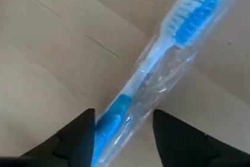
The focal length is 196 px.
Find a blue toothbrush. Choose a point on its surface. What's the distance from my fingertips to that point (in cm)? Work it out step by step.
Where the fingertips would meet: pixel (127, 117), depth: about 10.9 cm
Blue toothbrush: pixel (157, 74), depth: about 10.2 cm
Forward = object depth - fingertip depth = 10.2 - 10.9 = -0.7 cm
Right of the fingertips: about 1.5 cm
Down from the fingertips: about -2.4 cm
Total distance = sqrt(forward^2 + right^2 + down^2) = sqrt((-0.7)^2 + 1.5^2 + (-2.4)^2) = 2.9 cm
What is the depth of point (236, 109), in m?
0.100
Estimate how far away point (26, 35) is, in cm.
10.9
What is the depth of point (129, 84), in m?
0.106
